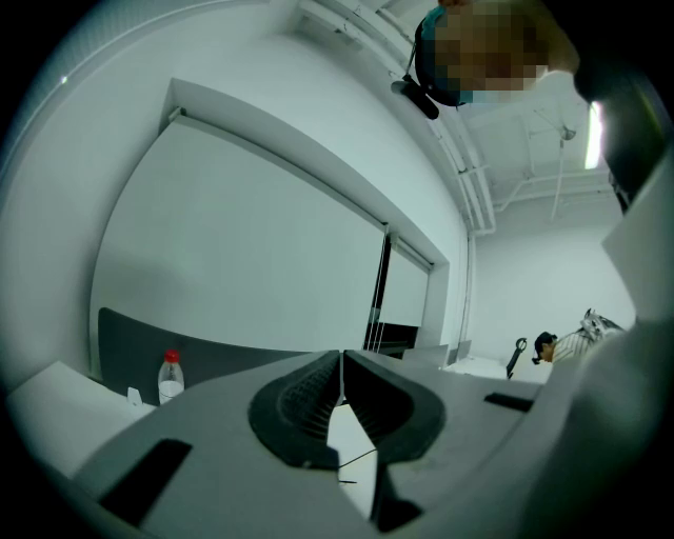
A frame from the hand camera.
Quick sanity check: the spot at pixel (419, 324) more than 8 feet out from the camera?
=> No.
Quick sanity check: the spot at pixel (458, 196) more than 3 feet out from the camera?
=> Yes.
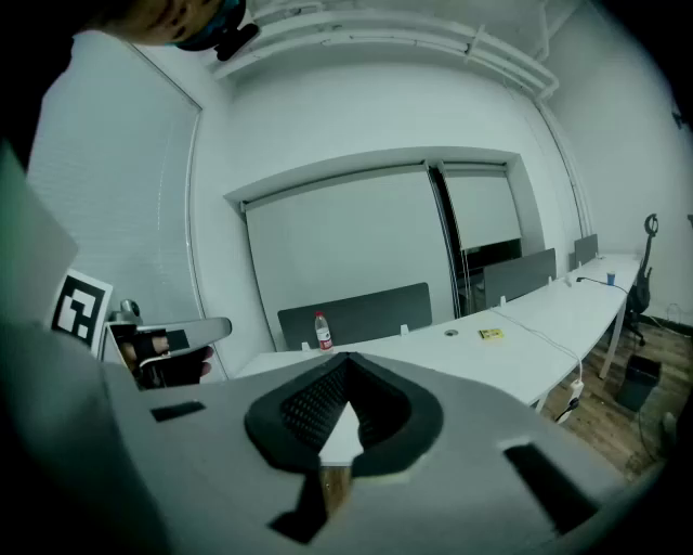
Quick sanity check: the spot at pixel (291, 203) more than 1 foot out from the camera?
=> Yes.
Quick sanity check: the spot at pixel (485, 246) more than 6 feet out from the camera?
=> No.
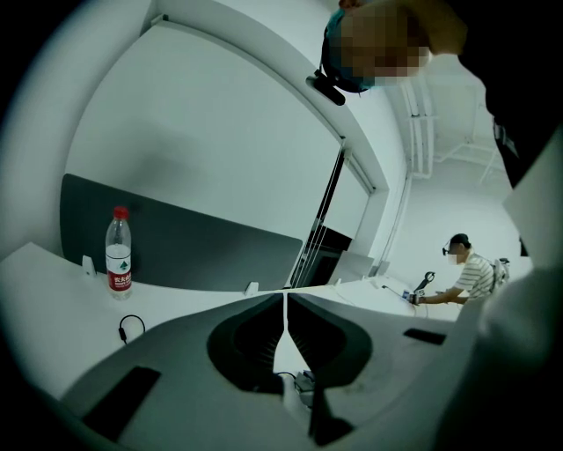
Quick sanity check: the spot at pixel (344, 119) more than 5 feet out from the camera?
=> No.
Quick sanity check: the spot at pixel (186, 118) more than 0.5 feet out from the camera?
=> Yes.
